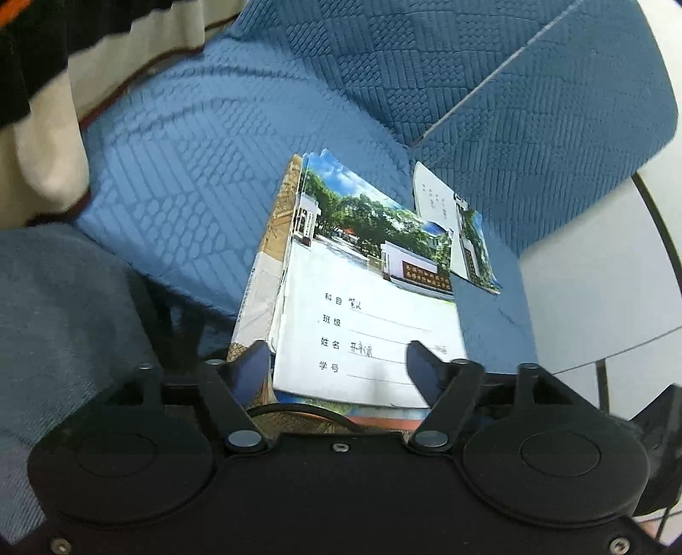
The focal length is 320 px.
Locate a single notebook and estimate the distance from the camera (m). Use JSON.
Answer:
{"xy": [464, 239], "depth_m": 0.499}

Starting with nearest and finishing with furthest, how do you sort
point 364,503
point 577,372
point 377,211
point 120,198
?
1. point 364,503
2. point 120,198
3. point 377,211
4. point 577,372

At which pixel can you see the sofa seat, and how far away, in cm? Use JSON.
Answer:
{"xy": [205, 179], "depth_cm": 25.9}

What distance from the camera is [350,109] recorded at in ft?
1.526

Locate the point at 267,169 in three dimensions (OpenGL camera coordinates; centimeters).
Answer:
(-7.6, 9.7, -31.0)

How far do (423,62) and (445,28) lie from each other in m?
0.070

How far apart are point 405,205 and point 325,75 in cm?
25.8

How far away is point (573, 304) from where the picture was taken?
1.836 feet

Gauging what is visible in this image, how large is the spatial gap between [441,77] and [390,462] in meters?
0.514

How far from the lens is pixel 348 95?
0.476 meters

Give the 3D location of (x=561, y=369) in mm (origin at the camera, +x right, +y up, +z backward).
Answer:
(480, -229, -535)

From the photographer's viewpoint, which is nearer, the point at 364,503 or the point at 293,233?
the point at 364,503

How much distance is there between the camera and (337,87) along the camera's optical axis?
18.48 inches

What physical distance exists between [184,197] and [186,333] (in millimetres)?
112

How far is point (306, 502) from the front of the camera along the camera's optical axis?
0.041 meters

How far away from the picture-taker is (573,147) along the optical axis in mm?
422

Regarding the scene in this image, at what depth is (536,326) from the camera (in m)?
0.627

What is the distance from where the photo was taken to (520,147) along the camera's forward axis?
1.484ft

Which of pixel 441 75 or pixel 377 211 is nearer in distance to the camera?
pixel 377 211
